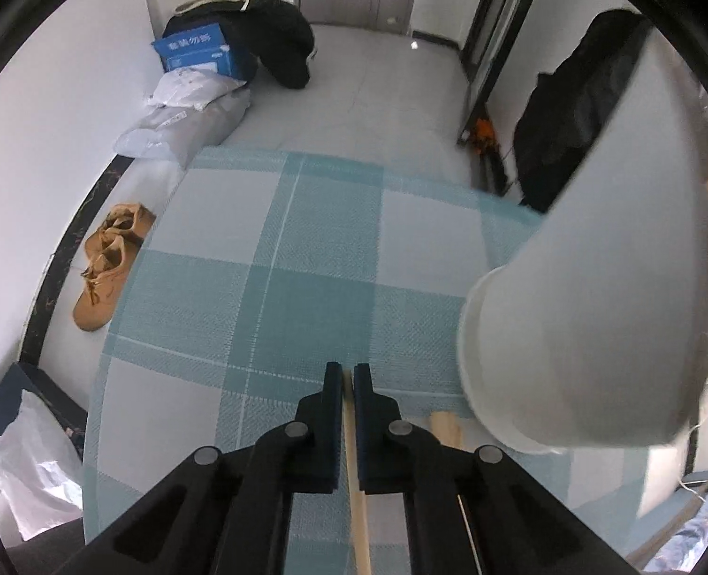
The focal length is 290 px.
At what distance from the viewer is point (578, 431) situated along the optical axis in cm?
7.0

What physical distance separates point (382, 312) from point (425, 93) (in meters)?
1.321

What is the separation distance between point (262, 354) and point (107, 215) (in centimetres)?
72.9

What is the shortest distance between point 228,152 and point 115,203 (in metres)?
0.807

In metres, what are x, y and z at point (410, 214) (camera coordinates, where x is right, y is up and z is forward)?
(0.038, 0.049, 0.186)

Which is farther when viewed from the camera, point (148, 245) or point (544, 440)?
point (148, 245)

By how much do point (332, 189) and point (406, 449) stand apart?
0.537 ft

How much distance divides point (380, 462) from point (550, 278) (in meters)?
0.078

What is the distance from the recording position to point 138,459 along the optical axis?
0.099 metres

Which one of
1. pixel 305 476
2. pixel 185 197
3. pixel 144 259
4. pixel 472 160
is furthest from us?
pixel 472 160

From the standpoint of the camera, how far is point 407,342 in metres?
0.149

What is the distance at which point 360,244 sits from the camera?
6.72 inches

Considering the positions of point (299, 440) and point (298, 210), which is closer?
point (299, 440)

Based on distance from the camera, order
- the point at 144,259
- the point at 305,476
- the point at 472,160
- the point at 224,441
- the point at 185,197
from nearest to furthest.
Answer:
the point at 305,476
the point at 224,441
the point at 144,259
the point at 185,197
the point at 472,160

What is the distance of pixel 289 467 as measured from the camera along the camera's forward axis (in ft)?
0.209

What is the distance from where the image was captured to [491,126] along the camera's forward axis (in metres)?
0.872

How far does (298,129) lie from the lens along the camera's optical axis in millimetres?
836

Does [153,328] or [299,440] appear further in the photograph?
[153,328]

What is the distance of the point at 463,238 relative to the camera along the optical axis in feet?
0.607

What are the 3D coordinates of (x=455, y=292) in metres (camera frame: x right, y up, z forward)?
(0.061, -0.003, 0.166)

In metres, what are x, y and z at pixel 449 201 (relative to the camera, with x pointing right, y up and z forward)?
(0.070, 0.063, 0.198)

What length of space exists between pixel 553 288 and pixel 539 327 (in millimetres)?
15

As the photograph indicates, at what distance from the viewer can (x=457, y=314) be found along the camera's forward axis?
0.160m
